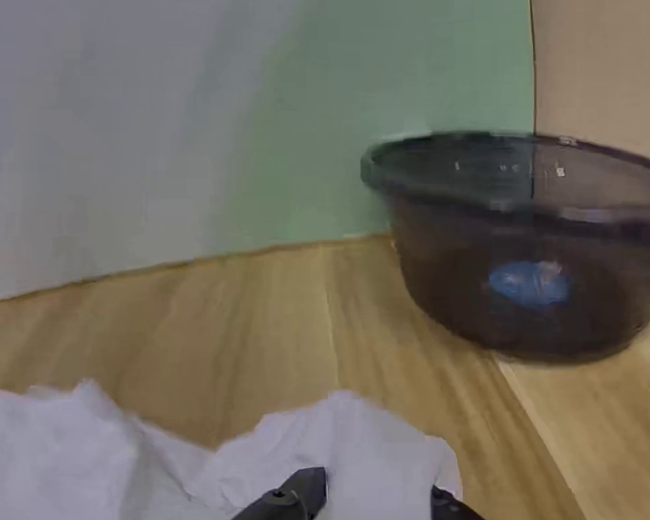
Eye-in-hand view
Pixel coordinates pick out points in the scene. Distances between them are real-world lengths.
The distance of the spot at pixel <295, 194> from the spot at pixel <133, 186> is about 0.247 m.
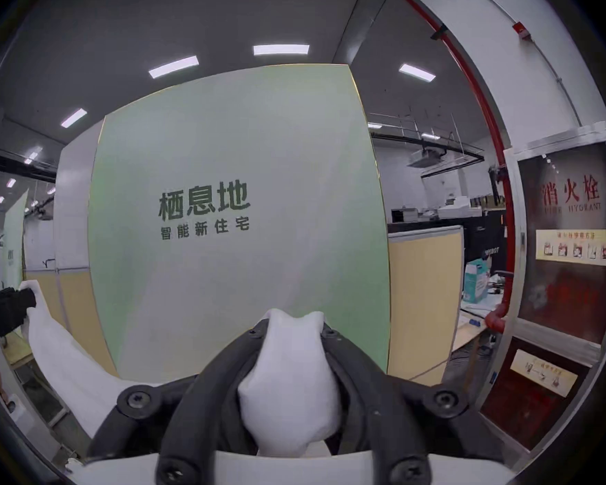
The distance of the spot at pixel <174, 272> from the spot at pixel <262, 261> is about 0.289 m.
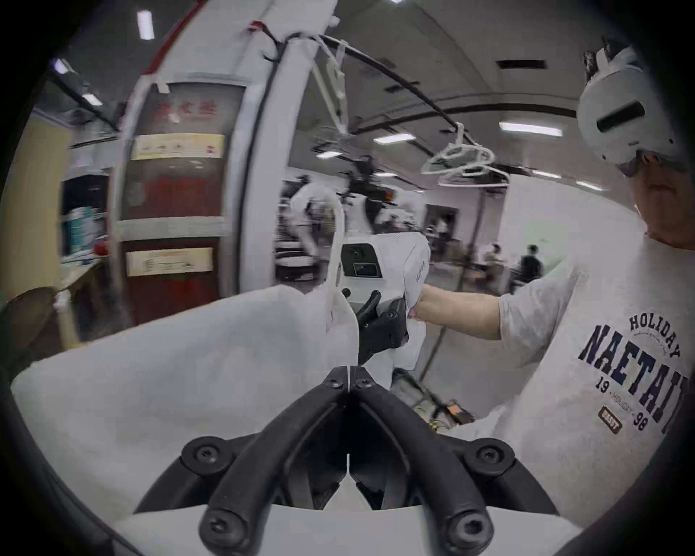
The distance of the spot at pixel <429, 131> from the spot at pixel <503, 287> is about 4.430 m.
